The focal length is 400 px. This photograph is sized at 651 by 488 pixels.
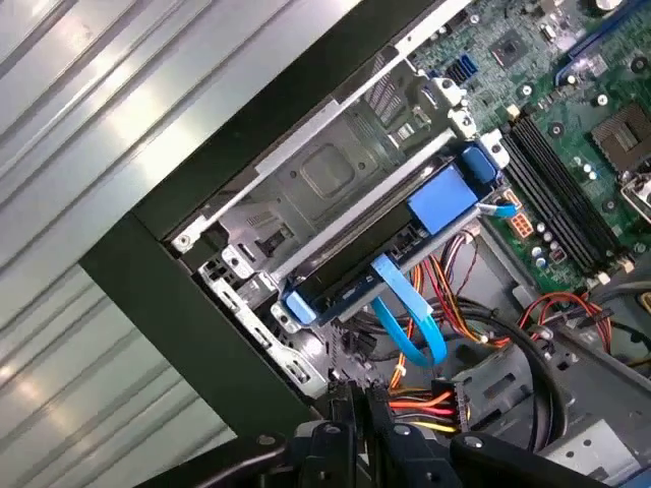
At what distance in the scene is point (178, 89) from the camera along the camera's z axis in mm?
338

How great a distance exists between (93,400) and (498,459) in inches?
15.74

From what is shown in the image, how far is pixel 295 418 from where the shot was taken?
189mm

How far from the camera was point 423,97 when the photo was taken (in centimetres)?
19.6

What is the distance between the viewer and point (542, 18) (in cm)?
30.2

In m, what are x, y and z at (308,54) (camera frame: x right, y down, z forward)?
(-0.007, -0.079, 0.162)

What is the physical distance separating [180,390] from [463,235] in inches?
11.52

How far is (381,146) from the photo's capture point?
1.094 ft

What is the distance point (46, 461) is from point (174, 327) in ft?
1.121

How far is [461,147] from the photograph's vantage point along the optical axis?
18.6 centimetres

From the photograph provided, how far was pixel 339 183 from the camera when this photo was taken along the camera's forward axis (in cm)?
34.1

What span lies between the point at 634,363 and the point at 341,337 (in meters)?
0.231

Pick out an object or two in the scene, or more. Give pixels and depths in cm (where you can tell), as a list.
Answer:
- disk [351,288]: 20.0 cm
- black cable plug [460,403]
- thin blue cable [438,344]

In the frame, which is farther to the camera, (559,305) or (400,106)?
(559,305)

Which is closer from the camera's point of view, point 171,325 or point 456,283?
point 171,325

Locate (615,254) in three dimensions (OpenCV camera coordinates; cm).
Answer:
(23.2, 0.5, 31.7)

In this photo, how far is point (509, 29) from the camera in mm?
304

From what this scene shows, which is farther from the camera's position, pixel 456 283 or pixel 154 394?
pixel 154 394
